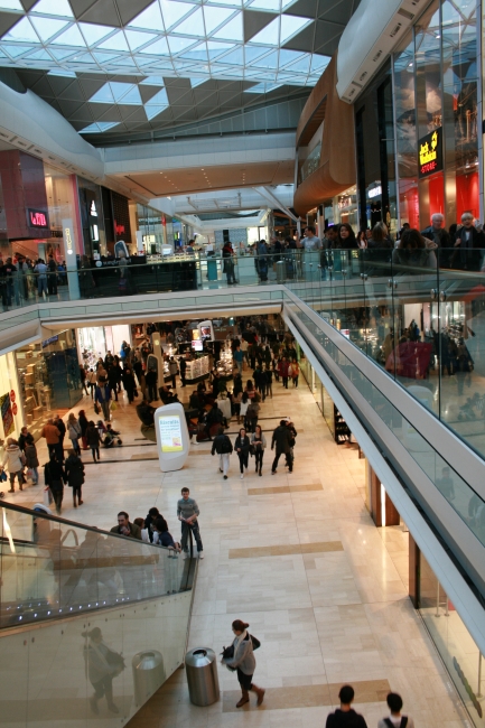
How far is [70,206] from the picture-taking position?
31.4 meters

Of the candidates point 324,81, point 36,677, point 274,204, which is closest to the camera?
point 36,677

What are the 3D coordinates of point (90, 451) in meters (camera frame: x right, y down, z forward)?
(-4.47, 2.58, 19.17)

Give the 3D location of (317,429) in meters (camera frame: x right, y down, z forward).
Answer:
(2.24, 1.95, 19.47)

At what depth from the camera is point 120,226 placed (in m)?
40.4

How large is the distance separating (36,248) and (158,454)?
15871mm

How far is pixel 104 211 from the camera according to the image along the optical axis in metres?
37.2

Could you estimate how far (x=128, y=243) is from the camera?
42219 mm

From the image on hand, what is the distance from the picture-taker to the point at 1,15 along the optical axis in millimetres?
19766

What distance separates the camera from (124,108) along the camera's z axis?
3080 cm

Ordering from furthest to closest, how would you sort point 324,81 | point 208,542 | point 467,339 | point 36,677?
point 324,81, point 208,542, point 36,677, point 467,339

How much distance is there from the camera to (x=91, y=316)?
2220 centimetres

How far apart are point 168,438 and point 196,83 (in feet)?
64.0

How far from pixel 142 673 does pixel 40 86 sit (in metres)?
25.8

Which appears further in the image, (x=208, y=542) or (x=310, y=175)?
(x=310, y=175)

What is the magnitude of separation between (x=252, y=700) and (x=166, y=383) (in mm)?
20048

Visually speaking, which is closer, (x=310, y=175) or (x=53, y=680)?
(x=53, y=680)

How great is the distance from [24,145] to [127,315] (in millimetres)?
7876

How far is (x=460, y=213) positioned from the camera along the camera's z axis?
42.4 feet

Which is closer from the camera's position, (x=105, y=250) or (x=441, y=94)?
(x=441, y=94)

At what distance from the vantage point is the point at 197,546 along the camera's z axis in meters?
11.8

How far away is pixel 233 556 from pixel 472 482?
8.55m

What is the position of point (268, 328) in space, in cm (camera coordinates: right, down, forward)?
(135, -185, 3422)
